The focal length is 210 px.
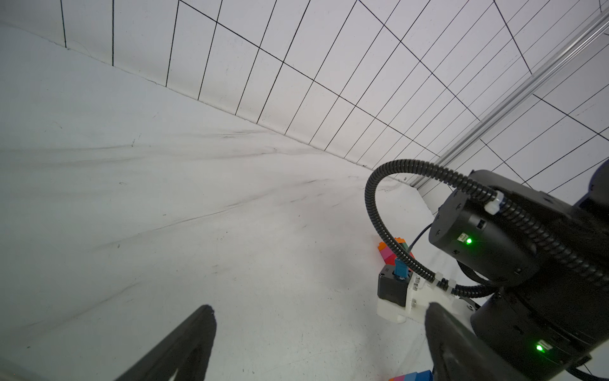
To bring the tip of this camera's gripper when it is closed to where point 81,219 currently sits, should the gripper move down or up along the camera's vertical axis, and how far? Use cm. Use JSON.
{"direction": "up", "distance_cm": 2.5}

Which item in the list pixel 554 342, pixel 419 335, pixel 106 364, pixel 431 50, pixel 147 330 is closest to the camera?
pixel 554 342

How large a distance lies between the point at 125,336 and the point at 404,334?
14.64 inches

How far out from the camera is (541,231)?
0.133 metres

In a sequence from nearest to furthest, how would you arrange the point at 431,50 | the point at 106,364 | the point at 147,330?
the point at 106,364 → the point at 147,330 → the point at 431,50

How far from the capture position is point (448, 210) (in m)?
0.171

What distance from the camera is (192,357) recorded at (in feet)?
0.266

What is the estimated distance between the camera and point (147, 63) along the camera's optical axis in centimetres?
38.8

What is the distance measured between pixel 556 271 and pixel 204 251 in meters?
0.313

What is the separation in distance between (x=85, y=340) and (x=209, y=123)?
32.8 centimetres

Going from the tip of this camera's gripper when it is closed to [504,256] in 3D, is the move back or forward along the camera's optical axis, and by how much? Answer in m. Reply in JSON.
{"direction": "forward", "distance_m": 0.048}

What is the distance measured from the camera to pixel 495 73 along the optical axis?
0.587 meters

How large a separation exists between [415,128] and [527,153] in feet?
1.064

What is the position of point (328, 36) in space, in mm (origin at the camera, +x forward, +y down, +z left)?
(433, -294, -27)

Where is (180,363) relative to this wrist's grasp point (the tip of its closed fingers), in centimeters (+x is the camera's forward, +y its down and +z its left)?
(-2.1, 0.5, 4.7)

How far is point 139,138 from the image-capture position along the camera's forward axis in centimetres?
29.8

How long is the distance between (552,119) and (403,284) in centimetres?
74.2

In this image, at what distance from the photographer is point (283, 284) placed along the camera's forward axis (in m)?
0.288

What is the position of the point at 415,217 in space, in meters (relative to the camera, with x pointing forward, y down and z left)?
(0.677, 0.079, -0.315)

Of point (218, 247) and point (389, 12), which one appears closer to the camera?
point (218, 247)

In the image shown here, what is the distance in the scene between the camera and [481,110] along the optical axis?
26.29 inches

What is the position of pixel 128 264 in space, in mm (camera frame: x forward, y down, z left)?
(209, 67, 183)

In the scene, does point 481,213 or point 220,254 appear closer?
point 481,213

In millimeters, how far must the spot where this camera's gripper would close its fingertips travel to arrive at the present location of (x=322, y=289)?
239

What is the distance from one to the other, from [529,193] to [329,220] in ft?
1.019

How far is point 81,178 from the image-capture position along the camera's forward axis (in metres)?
0.230

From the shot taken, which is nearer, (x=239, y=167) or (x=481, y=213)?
(x=481, y=213)
